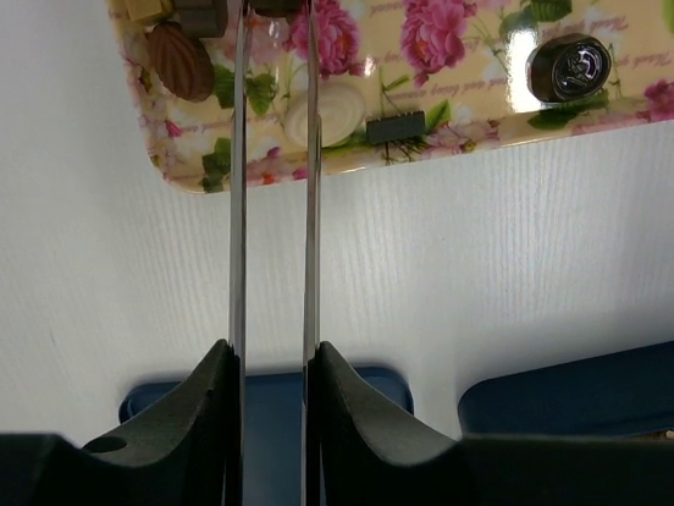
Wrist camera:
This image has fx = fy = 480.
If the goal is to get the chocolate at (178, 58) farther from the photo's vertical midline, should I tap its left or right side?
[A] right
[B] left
A
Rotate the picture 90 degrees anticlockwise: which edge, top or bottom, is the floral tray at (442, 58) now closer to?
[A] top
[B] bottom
A
